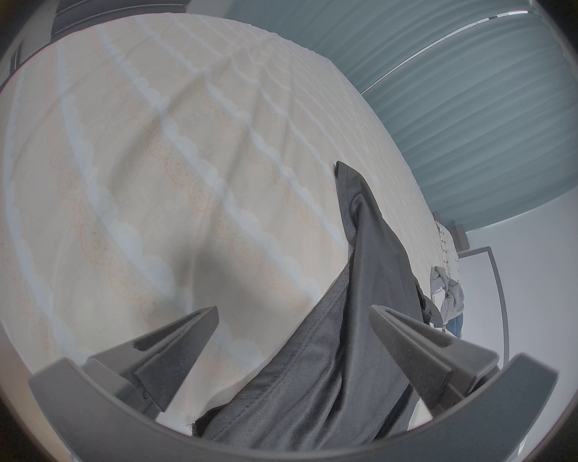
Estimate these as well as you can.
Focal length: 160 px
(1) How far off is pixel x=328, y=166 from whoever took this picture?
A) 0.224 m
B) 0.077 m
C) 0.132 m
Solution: A
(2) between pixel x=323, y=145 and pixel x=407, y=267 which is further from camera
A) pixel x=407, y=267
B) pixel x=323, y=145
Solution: A
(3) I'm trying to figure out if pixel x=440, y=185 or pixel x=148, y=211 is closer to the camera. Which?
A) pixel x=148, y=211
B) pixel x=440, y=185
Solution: A
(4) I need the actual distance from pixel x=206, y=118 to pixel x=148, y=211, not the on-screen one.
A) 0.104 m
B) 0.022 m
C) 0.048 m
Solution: A
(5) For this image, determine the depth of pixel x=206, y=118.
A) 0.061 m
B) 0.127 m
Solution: B
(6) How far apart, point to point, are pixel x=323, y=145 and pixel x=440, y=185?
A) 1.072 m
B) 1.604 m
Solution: B
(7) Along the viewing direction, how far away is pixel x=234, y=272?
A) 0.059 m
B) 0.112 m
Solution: B
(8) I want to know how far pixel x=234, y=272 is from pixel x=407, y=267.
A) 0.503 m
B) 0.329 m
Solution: B
